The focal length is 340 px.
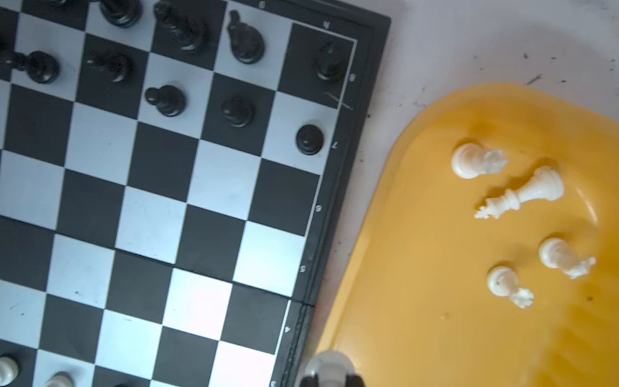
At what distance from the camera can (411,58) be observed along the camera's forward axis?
20.1 centimetres

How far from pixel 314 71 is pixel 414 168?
0.081 meters

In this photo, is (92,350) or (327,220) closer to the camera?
(327,220)

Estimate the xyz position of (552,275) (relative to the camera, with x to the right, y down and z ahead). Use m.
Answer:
(0.158, 0.050, 0.207)

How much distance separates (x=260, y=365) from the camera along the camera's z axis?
0.210 m

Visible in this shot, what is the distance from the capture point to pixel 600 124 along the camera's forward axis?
138mm

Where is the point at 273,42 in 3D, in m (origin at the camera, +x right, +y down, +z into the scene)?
(-0.019, -0.076, 0.187)

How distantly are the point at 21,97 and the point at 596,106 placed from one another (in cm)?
33.5

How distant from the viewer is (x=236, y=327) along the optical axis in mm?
208

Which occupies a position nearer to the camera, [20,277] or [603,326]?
[603,326]

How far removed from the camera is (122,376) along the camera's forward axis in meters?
0.217

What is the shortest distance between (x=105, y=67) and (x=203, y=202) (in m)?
0.080

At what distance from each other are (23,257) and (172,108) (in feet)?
0.411

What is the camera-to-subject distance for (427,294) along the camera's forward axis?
0.701 feet

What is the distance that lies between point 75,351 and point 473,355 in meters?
0.254

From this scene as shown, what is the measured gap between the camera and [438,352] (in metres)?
0.218

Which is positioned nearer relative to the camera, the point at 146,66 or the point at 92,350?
the point at 146,66

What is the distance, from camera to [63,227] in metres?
0.207

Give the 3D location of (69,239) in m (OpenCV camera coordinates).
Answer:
(-0.140, 0.026, 0.208)

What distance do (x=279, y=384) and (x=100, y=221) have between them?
141mm

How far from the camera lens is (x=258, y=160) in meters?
0.195
